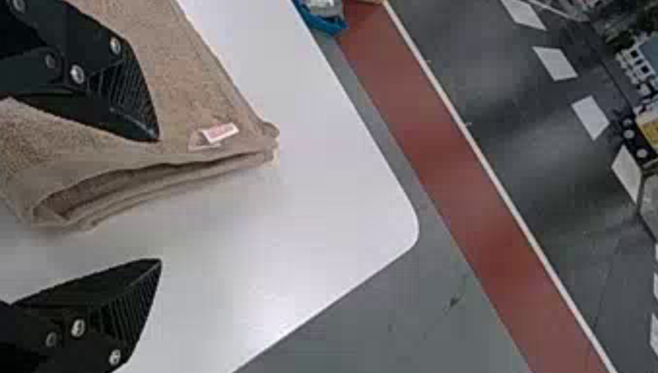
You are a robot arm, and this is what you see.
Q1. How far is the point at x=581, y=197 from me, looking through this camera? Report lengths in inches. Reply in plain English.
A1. The z-distance from the camera to the point at x=581, y=197 is 158.6 inches.

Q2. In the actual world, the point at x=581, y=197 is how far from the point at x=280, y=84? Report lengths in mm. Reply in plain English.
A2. Taking depth into account, the point at x=581, y=197 and the point at x=280, y=84 are 4361 millimetres apart.

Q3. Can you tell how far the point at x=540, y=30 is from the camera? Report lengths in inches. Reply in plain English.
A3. In camera coordinates, the point at x=540, y=30 has a depth of 274.1 inches.

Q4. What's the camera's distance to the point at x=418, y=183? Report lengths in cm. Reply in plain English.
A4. The camera is separated from the point at x=418, y=183 by 211.1 centimetres.

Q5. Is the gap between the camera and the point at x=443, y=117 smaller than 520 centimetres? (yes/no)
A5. Yes

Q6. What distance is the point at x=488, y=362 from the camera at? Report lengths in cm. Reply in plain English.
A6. The depth of the point at x=488, y=362 is 180.7 centimetres.

